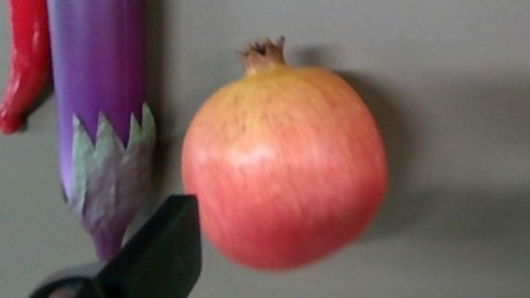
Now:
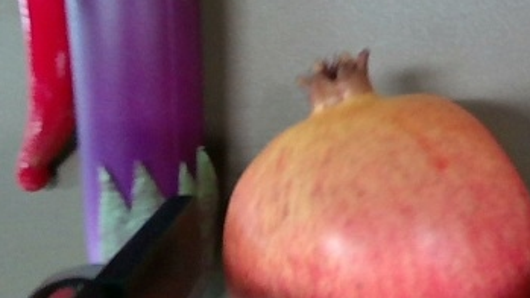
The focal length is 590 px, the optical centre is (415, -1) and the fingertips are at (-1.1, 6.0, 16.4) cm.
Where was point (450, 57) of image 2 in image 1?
[325, 43]
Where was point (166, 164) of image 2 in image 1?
[121, 115]
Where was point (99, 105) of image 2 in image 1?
[72, 74]
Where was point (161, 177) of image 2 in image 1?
[117, 123]
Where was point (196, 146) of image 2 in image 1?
[142, 102]
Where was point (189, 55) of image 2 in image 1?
[137, 39]
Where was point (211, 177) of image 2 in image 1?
[151, 124]
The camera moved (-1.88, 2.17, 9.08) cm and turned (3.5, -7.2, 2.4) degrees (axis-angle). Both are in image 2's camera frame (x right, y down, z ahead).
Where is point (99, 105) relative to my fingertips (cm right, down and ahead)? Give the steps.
Match in image 1: (72, 74)
Lens distortion: small
Corrected for the turn = (72, 74) rotated by (-3.5, 7.2, -2.4) degrees = (166, 117)
Shift in x = 166 − 99 = 67 px
Pixels from centre = 166 − 415 = -249 px
Depth = (focal length × move right − pixels from centre × move ahead) ÷ shift = (590 × (-1.88) − (-249) × 9.08) ÷ 67 = (-1109.2 − (-2260.92)) ÷ 67 = 1151.72 ÷ 67 = 17.2 cm
Right of the camera = (x − centre x) × depth ÷ focal length = (99 − 415) × 17.2 ÷ 590 = -9.2 cm
Down from the camera = (y − centre y) × depth ÷ focal length = (105 − (-1)) × 17.2 ÷ 590 = 3.1 cm
Offset = (right, down, depth) − fingertips = (-9.2, 3.1, 17.2) − (-1.1, 6.0, 16.4) = (-8.1, -2.9, 0.8) cm
Would the fingertips close on that exact spot? no
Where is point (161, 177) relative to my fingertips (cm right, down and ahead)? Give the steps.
Match in image 1: (117, 123)
Lens distortion: small
Corrected for the turn = (117, 123) rotated by (-3.5, 7.2, -2.4) degrees = (207, 164)
Shift in x = 207 − 161 = 46 px
Pixels from centre = 207 − 415 = -208 px
Depth = (focal length × move right − pixels from centre × move ahead) ÷ shift = (590 × (-1.88) − (-208) × 9.08) ÷ 46 = (-1109.2 − (-1888.64)) ÷ 46 = 779.44 ÷ 46 = 16.9 cm
Right of the camera = (x − centre x) × depth ÷ focal length = (161 − 415) × 16.9 ÷ 590 = -7.3 cm
Down from the camera = (y − centre y) × depth ÷ focal length = (177 − (-1)) × 16.9 ÷ 590 = 5.1 cm
Offset = (right, down, depth) − fingertips = (-7.3, 5.1, 16.9) − (-1.1, 6.0, 16.4) = (-6.2, -0.9, 0.5) cm
Would the fingertips close on that exact spot? no
